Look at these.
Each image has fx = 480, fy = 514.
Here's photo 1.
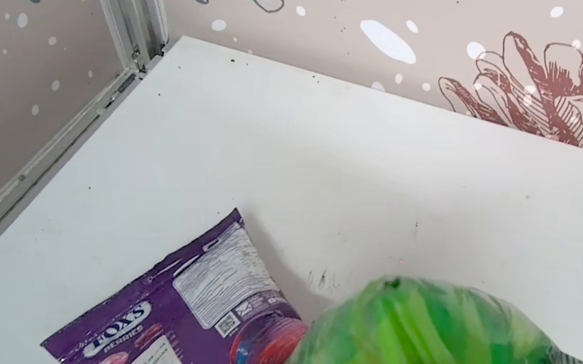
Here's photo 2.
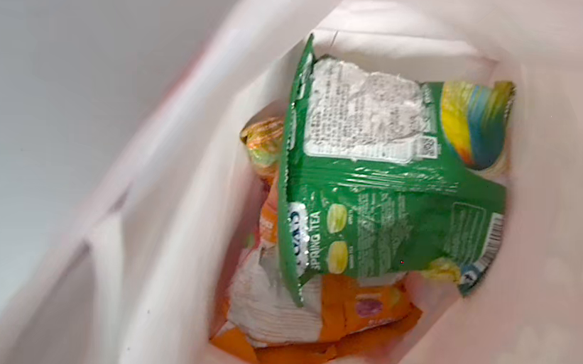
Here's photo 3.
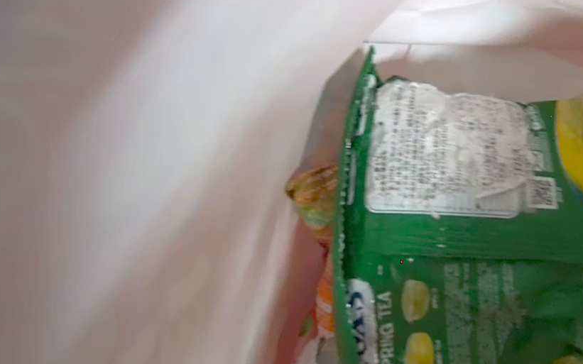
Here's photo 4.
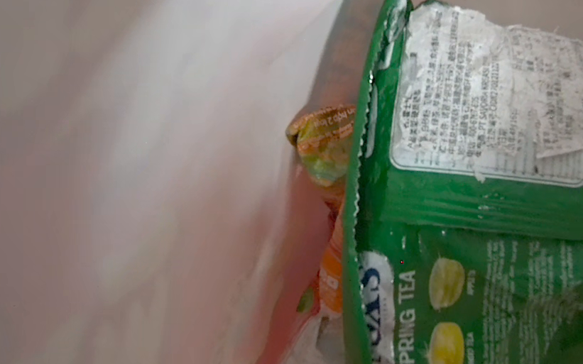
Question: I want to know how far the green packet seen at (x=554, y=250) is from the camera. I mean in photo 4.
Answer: approx. 13.1 centimeters

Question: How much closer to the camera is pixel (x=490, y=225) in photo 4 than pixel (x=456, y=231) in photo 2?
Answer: 15.2 centimeters

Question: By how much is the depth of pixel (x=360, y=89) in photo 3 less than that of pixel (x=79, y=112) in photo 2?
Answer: 17.9 centimeters

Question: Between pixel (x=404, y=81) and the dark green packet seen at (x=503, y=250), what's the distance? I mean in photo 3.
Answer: approx. 7.7 centimeters

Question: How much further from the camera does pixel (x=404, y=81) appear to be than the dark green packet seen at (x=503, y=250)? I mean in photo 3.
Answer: approx. 2.6 centimeters

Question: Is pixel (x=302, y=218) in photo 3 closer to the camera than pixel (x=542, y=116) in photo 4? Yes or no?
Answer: no

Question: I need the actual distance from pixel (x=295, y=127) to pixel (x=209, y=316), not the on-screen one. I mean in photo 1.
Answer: approx. 20.6 centimeters

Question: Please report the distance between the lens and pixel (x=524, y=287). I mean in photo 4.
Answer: approx. 13.3 centimeters

